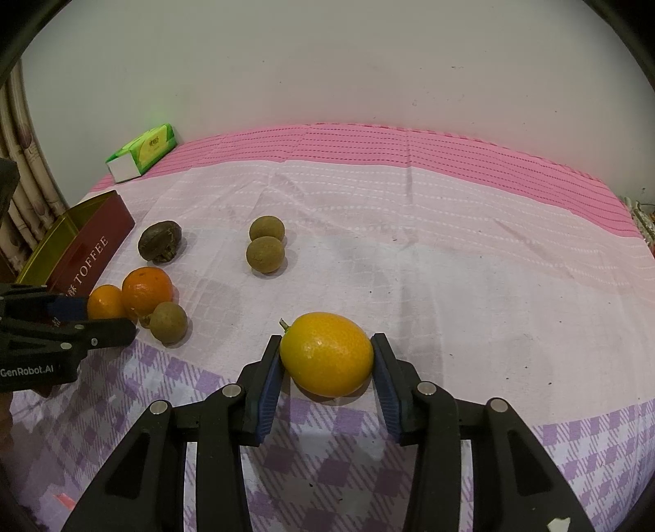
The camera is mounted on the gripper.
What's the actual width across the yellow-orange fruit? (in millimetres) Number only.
40

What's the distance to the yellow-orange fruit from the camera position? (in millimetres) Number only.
95

